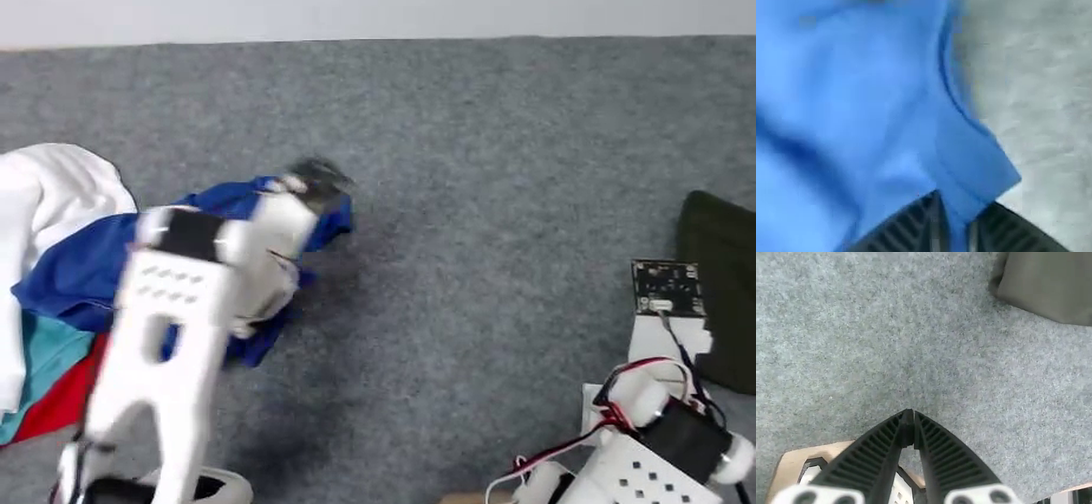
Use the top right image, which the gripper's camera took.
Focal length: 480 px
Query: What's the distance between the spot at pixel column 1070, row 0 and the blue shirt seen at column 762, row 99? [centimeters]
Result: 13.6 cm.
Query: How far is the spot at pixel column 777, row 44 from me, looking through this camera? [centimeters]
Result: 20.7 cm.
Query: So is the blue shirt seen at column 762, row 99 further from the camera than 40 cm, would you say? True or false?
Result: False.
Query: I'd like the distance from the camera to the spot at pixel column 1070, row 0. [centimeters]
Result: 19.6 cm.
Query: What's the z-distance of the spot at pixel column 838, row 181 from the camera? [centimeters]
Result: 21.9 cm.
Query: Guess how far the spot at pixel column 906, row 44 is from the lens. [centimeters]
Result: 19.5 cm.
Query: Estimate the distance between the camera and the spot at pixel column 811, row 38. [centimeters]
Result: 20.2 cm.
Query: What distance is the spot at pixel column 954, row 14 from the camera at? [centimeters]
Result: 20.5 cm.
